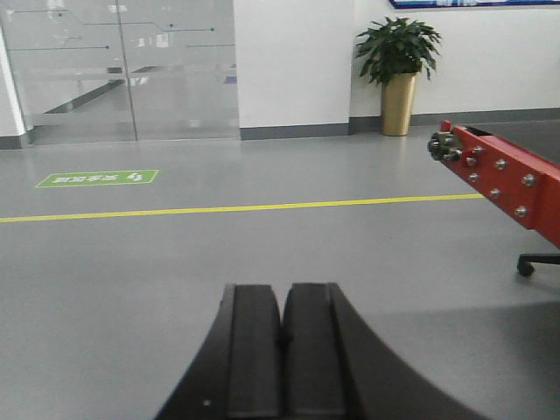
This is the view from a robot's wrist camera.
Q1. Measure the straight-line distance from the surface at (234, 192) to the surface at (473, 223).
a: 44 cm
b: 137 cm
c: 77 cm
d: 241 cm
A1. b

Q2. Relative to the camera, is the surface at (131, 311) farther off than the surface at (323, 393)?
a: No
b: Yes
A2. b

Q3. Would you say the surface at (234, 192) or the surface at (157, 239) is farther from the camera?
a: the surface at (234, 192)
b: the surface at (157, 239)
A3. a

